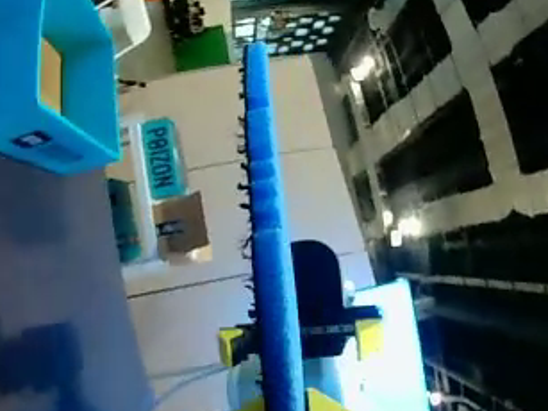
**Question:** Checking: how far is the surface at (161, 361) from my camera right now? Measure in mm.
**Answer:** 2137 mm

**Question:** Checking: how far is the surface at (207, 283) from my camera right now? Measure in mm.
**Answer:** 2296 mm

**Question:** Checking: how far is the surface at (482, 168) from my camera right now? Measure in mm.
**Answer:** 4743 mm

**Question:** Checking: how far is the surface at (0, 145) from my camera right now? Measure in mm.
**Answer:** 449 mm

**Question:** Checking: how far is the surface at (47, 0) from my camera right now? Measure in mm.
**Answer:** 534 mm

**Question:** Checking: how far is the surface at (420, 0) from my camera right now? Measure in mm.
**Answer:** 5312 mm

